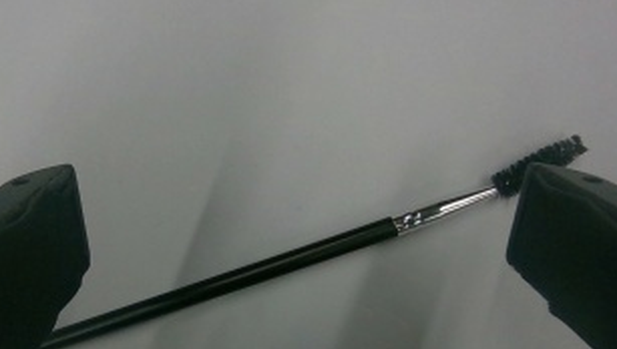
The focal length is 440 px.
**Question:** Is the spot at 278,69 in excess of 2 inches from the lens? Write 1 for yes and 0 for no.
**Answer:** 1

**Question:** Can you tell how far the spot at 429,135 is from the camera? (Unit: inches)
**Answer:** 5.2 inches

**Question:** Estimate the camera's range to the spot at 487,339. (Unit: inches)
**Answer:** 4.8 inches

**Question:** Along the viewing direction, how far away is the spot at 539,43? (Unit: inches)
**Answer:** 5.4 inches

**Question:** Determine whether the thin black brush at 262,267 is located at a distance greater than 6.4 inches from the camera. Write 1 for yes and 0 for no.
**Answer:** 0

